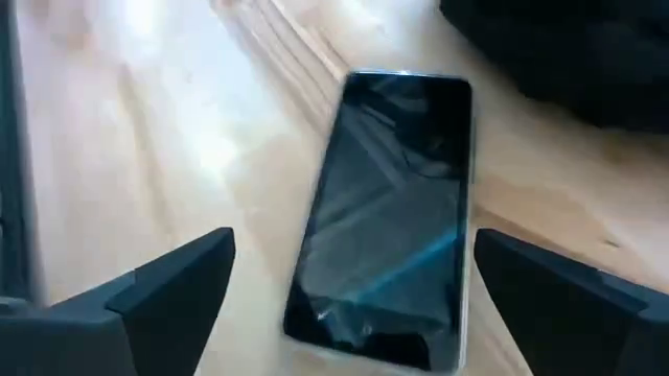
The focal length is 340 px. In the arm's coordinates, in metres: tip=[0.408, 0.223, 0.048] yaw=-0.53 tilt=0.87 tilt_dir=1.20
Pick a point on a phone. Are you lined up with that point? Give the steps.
Phone: at (387, 218)
Going straight down, the gripper lands at: (377, 279)
Gap right in the picture ≈ 0.006 m
Gap up in the picture ≈ 0.028 m
Picture right, in the arm's axes = (cos(yaw), sin(yaw)) = (cos(-0.53), sin(-0.53)) = (0.863, -0.506)
Picture up, in the arm's axes = (-sin(yaw), cos(yaw)) = (0.506, 0.863)
Move = gap right × picture right + gap up × picture up = 0.006 × (0.863, -0.506) + 0.028 × (0.506, 0.863) = (0.019, 0.021) m
Goal = tip + move = (0.408, 0.223) + (0.019, 0.021) = (0.427, 0.244) m
Length of the move = √(0.019² + 0.021²) = 0.028 m
Lined up (within 0.02 m)? 0.028 ≥ 0.02, so no
